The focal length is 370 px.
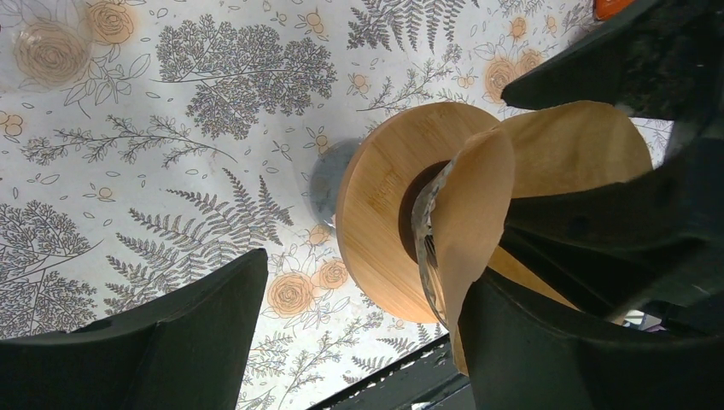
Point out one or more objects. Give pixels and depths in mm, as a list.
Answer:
- brown coffee filter (478, 213): 115 mm

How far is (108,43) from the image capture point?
24.5 cm

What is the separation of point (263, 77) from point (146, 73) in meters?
0.08

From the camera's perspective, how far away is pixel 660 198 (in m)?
0.08

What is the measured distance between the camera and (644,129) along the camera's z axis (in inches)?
18.08

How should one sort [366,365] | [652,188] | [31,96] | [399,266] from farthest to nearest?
1. [366,365]
2. [31,96]
3. [399,266]
4. [652,188]

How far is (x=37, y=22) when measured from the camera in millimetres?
230

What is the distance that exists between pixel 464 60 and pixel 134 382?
14.16 inches

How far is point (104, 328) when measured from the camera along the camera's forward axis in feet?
0.23

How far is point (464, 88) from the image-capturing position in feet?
1.16

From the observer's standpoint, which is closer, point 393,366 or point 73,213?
point 73,213

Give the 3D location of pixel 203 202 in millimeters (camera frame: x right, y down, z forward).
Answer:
(-124, -5, 282)

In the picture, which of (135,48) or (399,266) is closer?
(399,266)

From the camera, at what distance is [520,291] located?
0.321 feet

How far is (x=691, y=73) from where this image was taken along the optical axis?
0.486ft

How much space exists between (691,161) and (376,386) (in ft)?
1.15

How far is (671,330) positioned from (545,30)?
34.8 centimetres

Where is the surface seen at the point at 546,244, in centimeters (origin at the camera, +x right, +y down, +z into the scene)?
(7.3, 1.4, 14.6)
